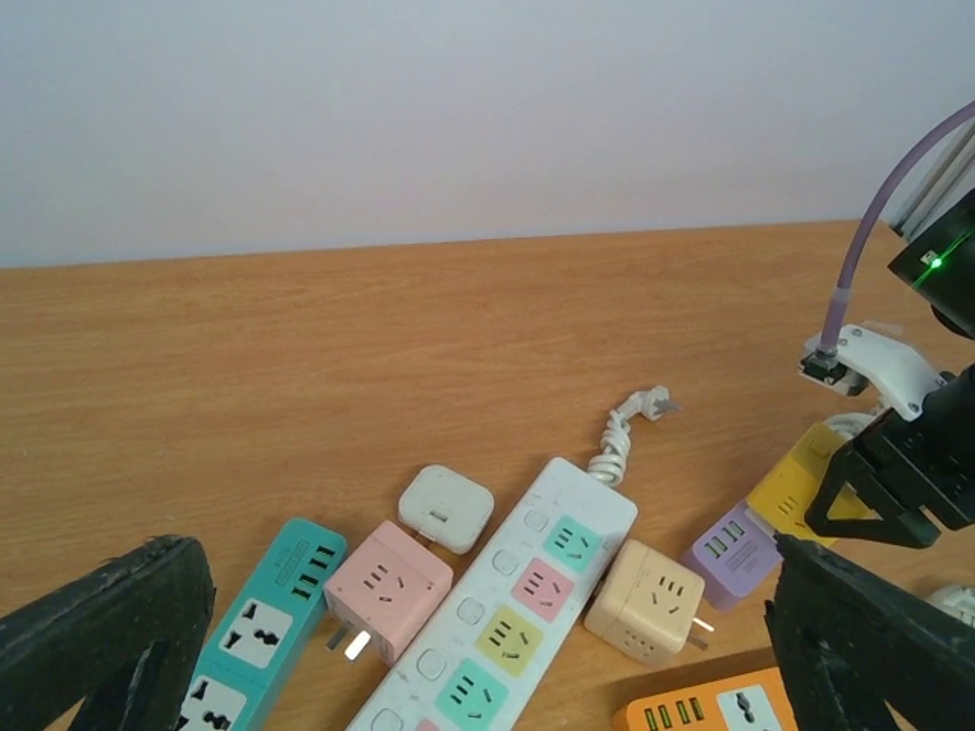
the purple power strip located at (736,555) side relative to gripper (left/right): right
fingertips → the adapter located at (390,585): 30.0 cm
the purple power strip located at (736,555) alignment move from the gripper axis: right 18.3 cm and down 24.9 cm
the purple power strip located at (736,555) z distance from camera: 43.9 cm
